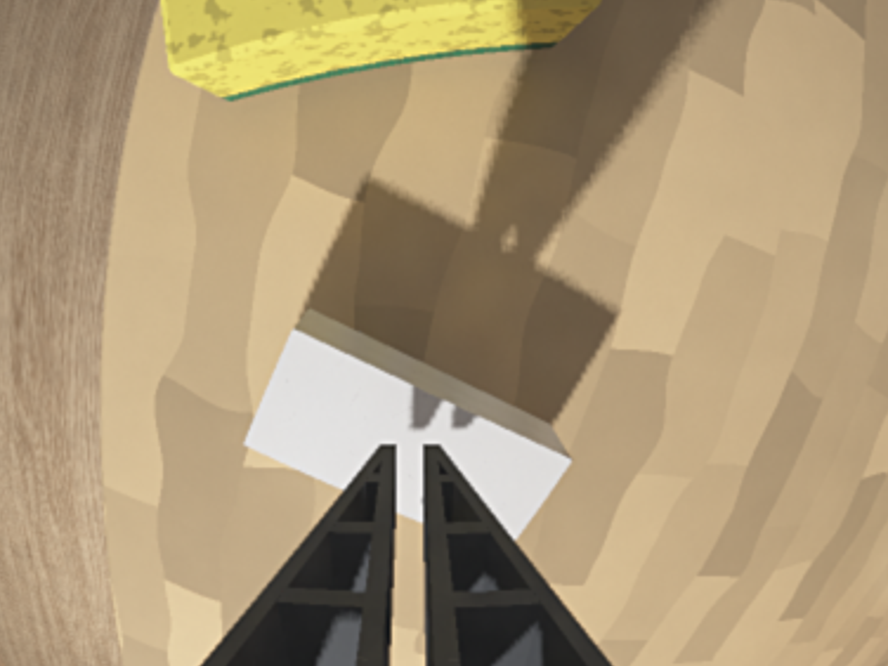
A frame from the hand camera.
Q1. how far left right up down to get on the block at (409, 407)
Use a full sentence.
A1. Along its own axes, the gripper should go toward the block at (409, 407) by 0.0 centimeters left and 1.3 centimeters up.

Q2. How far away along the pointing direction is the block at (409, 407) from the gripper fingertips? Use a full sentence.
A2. Projected onto the approach axis, the distance from the fingertips to the block at (409, 407) comes to 1.0 centimeters.

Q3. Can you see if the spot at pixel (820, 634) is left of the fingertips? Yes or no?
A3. No.

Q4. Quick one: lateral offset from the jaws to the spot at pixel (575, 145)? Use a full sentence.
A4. Relative to the jaws, the side-to-side position of the spot at pixel (575, 145) is 4.4 centimeters right.

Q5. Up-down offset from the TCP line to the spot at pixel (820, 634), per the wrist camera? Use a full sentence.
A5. Aligning the fingers with the spot at pixel (820, 634), as seen in the wrist camera, takes a vertical move of 14.3 centimeters down.

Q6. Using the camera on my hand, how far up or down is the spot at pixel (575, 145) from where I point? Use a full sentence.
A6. Relative to where the jaws point in the wrist view, the spot at pixel (575, 145) is 7.8 centimeters up.

